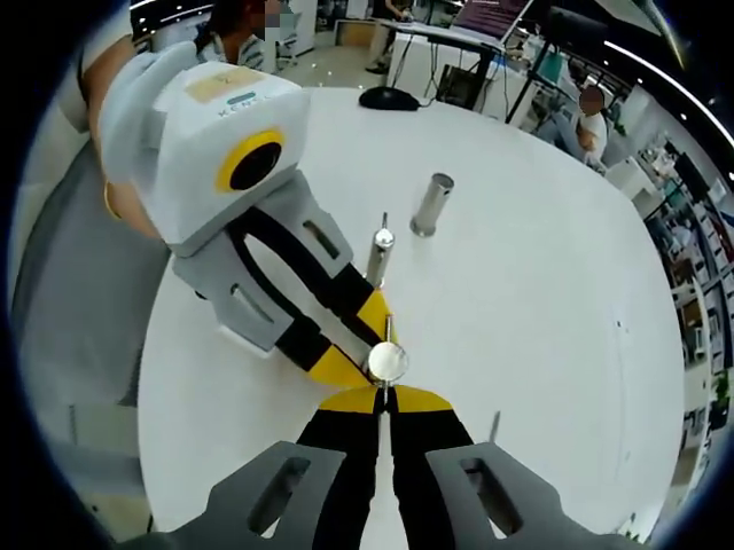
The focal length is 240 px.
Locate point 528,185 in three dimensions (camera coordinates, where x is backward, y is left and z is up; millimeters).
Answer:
(-320, -243, 153)

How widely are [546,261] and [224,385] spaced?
14.12 inches

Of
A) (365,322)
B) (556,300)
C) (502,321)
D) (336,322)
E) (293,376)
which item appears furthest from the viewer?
(556,300)

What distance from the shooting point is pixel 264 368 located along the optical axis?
160mm

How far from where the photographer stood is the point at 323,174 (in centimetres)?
25.7

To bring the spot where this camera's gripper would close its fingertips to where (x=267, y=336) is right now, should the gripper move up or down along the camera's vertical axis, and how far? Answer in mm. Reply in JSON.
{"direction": "up", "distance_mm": 35}

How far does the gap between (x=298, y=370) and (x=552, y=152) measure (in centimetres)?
67.3

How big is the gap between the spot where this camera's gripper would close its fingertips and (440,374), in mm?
70

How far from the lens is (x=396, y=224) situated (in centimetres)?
23.7

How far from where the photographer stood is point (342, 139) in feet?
0.970

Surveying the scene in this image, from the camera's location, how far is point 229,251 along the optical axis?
9.8 centimetres

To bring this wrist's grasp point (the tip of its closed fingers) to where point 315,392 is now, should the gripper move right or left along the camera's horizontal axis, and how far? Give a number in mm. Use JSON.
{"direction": "left", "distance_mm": 50}

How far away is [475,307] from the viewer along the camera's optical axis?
207mm

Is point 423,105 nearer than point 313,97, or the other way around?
point 313,97

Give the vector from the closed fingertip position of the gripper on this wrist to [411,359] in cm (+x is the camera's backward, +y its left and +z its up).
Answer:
(-5.4, -2.1, -0.1)

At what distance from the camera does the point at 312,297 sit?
19.1cm

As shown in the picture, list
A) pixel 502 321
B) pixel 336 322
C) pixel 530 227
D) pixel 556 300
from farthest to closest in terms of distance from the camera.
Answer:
pixel 530 227 > pixel 556 300 > pixel 502 321 > pixel 336 322

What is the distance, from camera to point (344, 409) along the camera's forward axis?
3.22 inches

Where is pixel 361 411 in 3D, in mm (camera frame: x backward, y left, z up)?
(-81, 6, -50)

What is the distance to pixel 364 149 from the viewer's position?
0.948 ft

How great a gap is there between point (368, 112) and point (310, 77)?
2949 millimetres

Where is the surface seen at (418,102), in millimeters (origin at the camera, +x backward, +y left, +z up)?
(-365, -73, 332)

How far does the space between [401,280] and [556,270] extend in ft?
0.680

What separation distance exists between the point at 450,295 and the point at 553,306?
13.5cm

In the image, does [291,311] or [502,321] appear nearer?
[291,311]

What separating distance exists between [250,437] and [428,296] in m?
0.187
